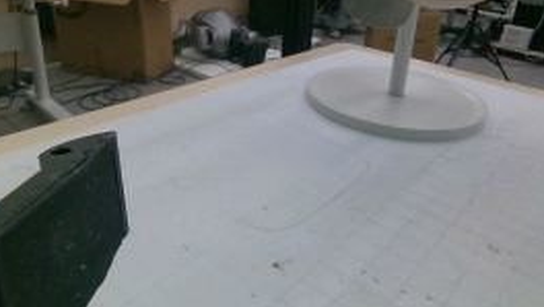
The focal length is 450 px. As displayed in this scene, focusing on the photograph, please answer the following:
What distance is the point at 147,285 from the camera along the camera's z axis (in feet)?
0.83

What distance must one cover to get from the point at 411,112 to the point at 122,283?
335 mm

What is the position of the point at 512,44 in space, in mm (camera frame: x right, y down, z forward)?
(1847, -838, 3299)

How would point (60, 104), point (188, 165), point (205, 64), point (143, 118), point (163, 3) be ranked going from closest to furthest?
point (188, 165), point (143, 118), point (60, 104), point (163, 3), point (205, 64)

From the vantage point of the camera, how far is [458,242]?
29.7cm

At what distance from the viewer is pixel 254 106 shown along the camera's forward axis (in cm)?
48.9

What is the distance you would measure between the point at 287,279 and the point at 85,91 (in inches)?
84.03

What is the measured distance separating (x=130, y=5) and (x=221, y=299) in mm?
2122

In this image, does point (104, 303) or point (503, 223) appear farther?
point (503, 223)

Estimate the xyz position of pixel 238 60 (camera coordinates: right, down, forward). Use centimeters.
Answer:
(-19.4, -53.8, 257.8)

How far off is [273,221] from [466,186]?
169 mm

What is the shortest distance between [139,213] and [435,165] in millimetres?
250

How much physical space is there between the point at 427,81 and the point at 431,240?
0.32 m

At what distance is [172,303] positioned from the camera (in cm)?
24.1

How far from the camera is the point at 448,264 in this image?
0.28 m

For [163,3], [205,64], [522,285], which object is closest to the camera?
[522,285]

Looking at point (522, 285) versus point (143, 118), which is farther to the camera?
point (143, 118)

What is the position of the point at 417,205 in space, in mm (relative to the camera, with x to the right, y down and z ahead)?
(110, 39, 335)

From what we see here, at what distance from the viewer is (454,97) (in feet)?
1.69

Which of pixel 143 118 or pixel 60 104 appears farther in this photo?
pixel 60 104

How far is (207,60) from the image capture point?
2582 mm

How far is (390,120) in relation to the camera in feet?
1.46

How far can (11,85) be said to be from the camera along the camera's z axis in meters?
2.07
